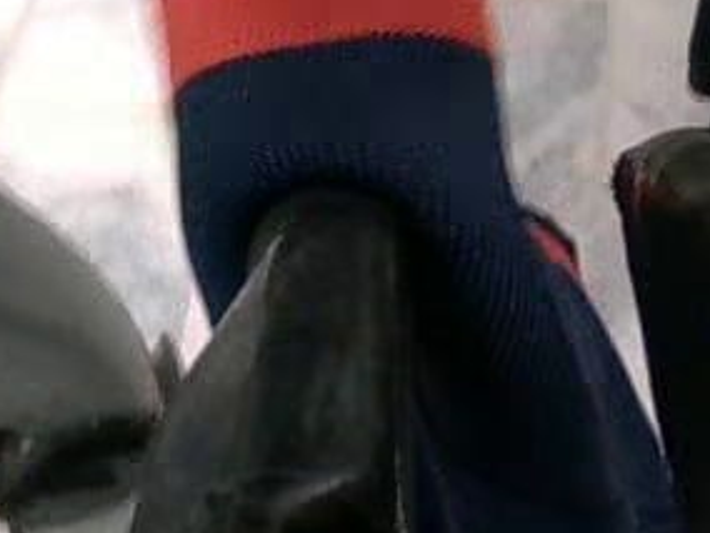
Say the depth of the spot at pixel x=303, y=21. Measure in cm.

9.0 cm

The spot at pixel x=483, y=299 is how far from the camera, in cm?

8.6 cm

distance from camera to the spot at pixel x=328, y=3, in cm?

9.1 cm

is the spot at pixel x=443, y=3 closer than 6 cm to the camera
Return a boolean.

false

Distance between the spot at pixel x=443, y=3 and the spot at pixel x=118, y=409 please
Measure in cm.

33.1 cm

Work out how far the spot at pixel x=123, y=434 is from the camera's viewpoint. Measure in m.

0.410 m

